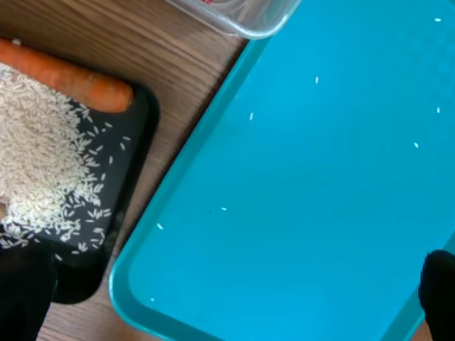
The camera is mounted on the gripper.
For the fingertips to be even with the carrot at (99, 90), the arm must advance 7.8 in.
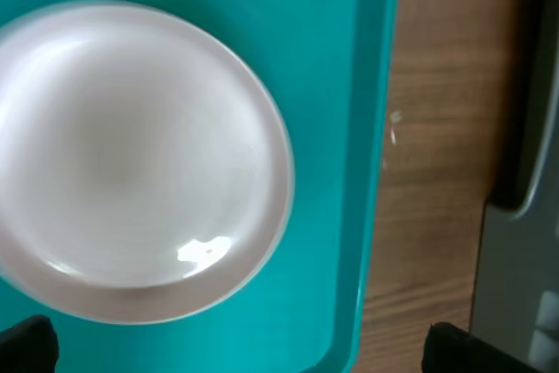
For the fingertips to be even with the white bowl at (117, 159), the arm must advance 5.5 in.
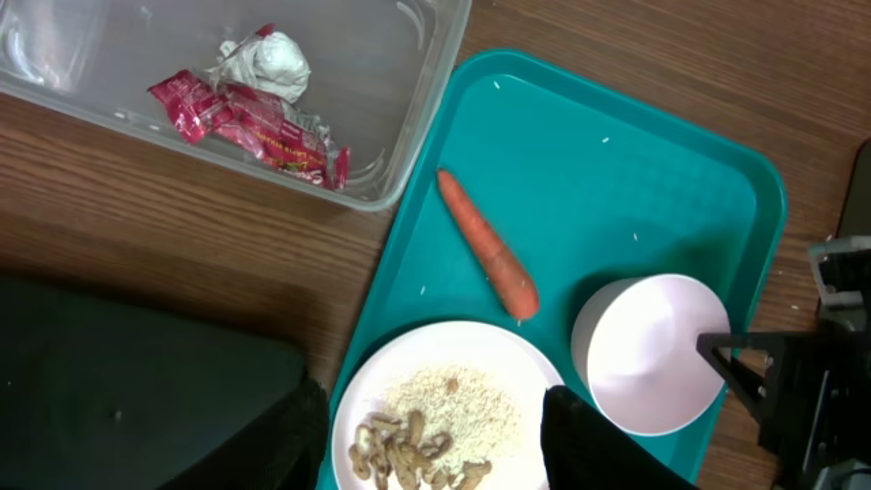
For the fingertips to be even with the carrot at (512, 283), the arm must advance 8.4 in.
